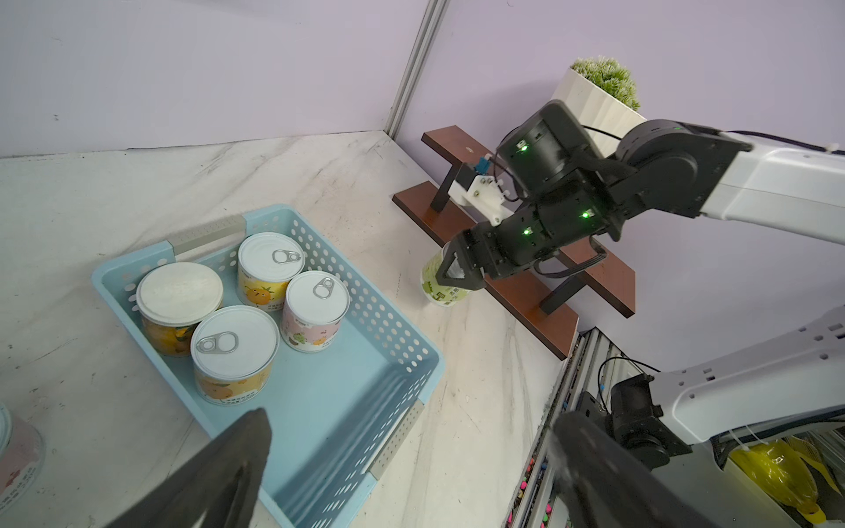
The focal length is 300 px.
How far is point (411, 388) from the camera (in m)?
0.377
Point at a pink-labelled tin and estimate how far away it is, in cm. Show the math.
Location: (315, 309)
Edges: (285, 304), (342, 318)
Size in the image = √((342 − 285)² + (318 − 304)²) = 59 px
Physical size ≈ 6.5 cm
Depth = focal length × physical size / size in the image = 300 × 6.5 / 59 = 33.1 cm
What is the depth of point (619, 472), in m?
0.071
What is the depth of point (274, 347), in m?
0.305
